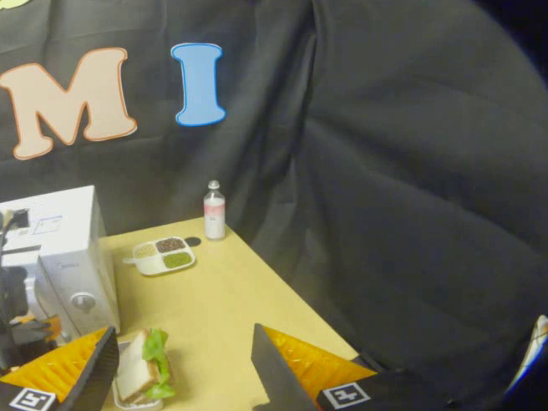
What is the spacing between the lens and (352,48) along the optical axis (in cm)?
67.6

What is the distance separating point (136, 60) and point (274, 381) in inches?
31.48

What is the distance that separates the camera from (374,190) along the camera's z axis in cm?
76.6

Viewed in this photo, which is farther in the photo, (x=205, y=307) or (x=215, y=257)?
(x=215, y=257)

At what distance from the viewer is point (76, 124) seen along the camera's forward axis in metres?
0.542

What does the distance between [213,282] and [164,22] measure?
827mm

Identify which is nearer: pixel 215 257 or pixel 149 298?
pixel 149 298

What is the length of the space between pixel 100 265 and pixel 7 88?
0.625m

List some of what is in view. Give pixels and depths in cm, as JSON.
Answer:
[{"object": "small white tray", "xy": [134, 404], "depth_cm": 24.1}, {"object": "pale wooden worktop", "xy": [215, 322], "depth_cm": 47.2}, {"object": "small bottle", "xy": [215, 210], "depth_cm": 72.4}]

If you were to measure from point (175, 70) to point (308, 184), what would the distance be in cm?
61.7

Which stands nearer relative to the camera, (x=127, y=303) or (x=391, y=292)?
(x=127, y=303)

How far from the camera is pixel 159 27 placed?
554mm

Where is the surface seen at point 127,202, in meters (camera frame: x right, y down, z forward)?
(-0.440, -0.014, 0.724)

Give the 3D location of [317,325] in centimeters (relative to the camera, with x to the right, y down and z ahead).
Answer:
(10.6, 26.4, 48.8)

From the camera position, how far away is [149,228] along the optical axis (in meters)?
0.803

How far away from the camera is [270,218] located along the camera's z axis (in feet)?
3.452

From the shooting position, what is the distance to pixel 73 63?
46.0cm

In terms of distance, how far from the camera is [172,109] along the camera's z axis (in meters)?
0.688
